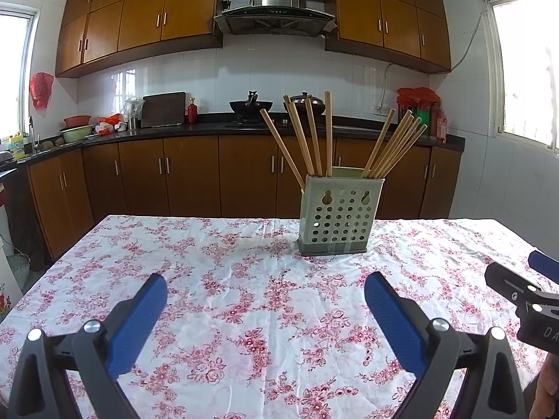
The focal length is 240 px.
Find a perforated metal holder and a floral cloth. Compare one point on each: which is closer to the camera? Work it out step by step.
Perforated metal holder: pixel (338, 207), depth ≈ 36.2 cm
Floral cloth: pixel (267, 353), depth ≈ 21.5 cm
Compare the depths: 21.5 < 36.2
Closer to the camera: floral cloth
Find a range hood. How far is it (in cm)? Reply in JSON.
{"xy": [275, 13], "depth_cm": 119.7}
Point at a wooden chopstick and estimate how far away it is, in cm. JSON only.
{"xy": [380, 140], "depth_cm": 30.3}
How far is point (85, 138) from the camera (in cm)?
150.7
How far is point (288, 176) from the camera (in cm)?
148.8
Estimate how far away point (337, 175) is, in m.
0.39
